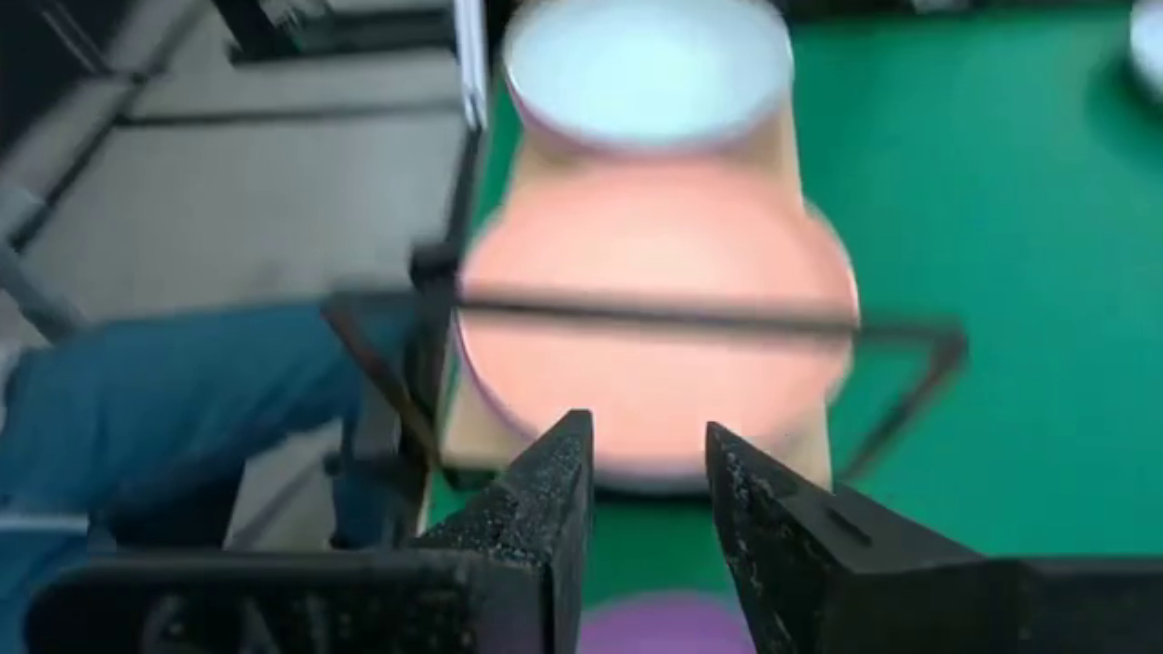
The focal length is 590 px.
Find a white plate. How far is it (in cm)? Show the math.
Position in the image: (640, 73)
Opposite edges: (507, 75), (791, 75)
Size in pixels = 791 - 507 = 284 px
Actual size ≈ 18.6 cm
Distance from the camera = focal length * actual size / size in pixels = 590 * 18.6 / 284 = 38.6 cm
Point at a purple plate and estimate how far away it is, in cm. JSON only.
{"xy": [656, 624], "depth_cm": 27.5}
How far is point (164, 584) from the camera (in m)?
0.04
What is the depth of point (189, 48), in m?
2.17
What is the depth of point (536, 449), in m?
0.09
